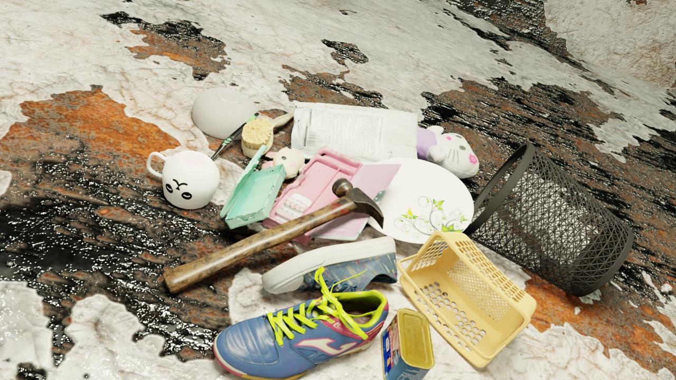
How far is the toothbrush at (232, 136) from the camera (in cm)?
92.1
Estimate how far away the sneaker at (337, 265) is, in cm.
73.2
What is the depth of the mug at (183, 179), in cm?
78.9
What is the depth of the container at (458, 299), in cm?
73.6
